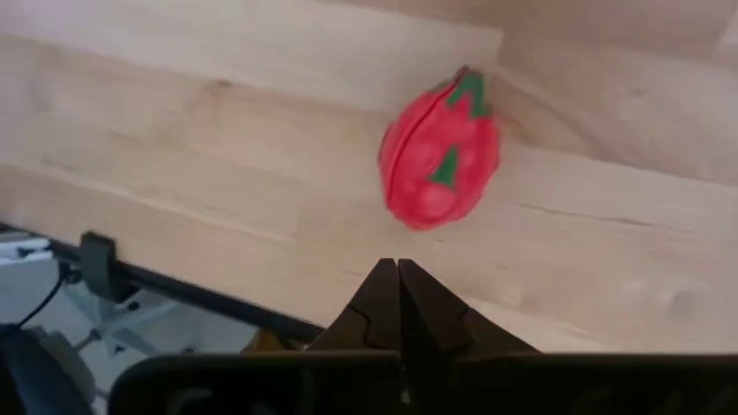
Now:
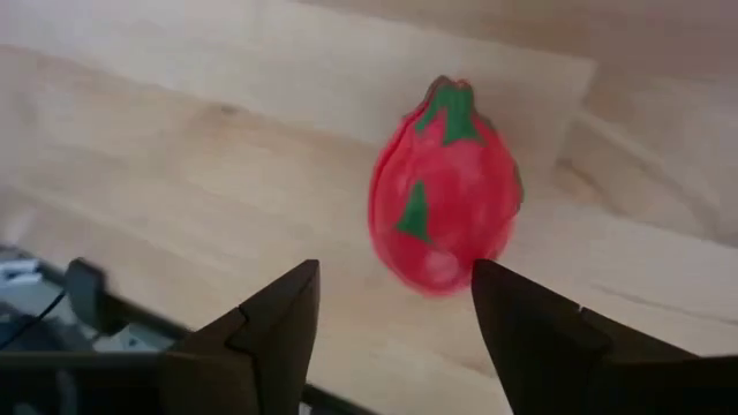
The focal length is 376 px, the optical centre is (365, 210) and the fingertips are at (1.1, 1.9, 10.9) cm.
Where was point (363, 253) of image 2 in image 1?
[361, 201]
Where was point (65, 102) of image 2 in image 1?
[72, 86]
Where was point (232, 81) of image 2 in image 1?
[228, 59]
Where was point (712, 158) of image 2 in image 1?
[589, 96]
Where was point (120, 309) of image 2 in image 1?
[130, 276]
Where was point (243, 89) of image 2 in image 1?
[240, 65]
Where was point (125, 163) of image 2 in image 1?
[133, 138]
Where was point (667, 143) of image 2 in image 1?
[558, 87]
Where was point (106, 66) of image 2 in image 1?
[111, 52]
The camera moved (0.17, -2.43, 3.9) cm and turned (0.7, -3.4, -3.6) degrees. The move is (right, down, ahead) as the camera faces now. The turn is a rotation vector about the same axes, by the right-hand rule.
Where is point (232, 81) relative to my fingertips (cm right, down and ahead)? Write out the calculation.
In image 1: (228, 59)
Lens distortion: small
With the camera's turn undone = (228, 59) rotated by (-0.7, 3.4, 3.6) degrees = (263, 60)
Shift in x = 263 - 232 = 31 px
Pixels from centre = 263 - 365 = -102 px
Depth = (focal length · move right - pixels from centre · move ahead) / shift = (376 · 0.17 - (-102) · 3.9) / 31 = (63.92 - (-397.8)) / 31 = 461.72 / 31 = 14.9 cm
Right of the camera = (x - centre x) · depth / focal length = (232 - 365) · 14.9 / 376 = -5.3 cm
Down from the camera = (y - centre y) · depth / focal length = (81 - 210) · 14.9 / 376 = -5.1 cm
Offset = (right, down, depth) - fingertips = (-5.3, -5.1, 14.9) - (1.1, 1.9, 10.9) = (-6.4, -7.0, 4.0) cm
Between the fingers? no
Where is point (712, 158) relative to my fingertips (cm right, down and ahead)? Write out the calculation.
In image 1: (589, 96)
Lens distortion: small
With the camera's turn undone = (589, 96) rotated by (-0.7, 3.4, 3.6) degrees = (626, 112)
Shift in x = 626 - 712 = -86 px
Pixels from centre = 626 - 365 = 261 px
Depth = (focal length · move right - pixels from centre · move ahead) / shift = (376 · 0.17 - 261 · 3.9) / (-86) = (63.92 - 1017.9) / (-86) = -953.98 / (-86) = 11.1 cm
Right of the camera ≈ 10.4 cm
Down from the camera ≈ -1.6 cm
Offset = (right, down, depth) - fingertips = (10.4, -1.6, 11.1) - (1.1, 1.9, 10.9) = (9.3, -3.5, 0.2) cm
Between the fingers? no
